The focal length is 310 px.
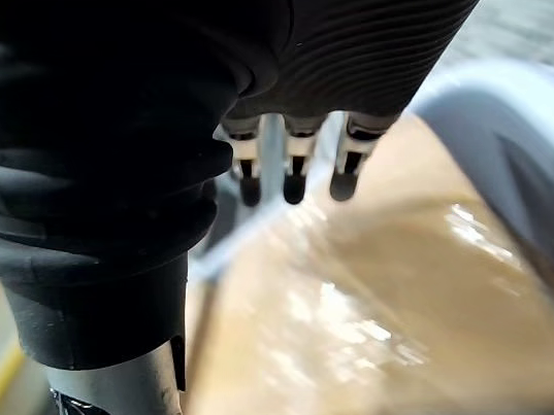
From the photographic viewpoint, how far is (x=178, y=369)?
0.255ft

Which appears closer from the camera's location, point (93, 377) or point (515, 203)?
point (93, 377)

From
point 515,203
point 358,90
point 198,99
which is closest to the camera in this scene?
point 198,99

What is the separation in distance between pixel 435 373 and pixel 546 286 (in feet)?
0.18

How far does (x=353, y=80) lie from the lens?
0.253 feet

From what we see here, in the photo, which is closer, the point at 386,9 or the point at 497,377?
the point at 386,9

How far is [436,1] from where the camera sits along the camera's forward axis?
0.06 metres

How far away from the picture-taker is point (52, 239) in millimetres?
48

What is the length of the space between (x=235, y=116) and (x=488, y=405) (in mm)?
117

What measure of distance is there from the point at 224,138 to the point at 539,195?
13.1 centimetres

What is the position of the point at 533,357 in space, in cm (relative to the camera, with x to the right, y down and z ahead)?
(8.0, 4.7, 9.8)

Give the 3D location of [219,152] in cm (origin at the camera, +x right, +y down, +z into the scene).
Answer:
(-1.2, -1.1, 6.3)

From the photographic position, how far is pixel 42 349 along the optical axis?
0.06 meters

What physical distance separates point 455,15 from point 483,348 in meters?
0.10

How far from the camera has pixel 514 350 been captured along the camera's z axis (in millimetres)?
101

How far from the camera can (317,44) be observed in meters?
0.07

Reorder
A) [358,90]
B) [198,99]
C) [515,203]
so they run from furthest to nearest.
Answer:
[515,203]
[358,90]
[198,99]

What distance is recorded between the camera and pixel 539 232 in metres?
0.14

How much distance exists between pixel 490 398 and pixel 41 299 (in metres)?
0.12

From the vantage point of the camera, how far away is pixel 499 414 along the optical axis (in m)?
0.09

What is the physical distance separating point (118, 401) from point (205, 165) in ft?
0.19

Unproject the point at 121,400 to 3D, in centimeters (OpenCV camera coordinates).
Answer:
(-3.5, 4.4, 6.5)
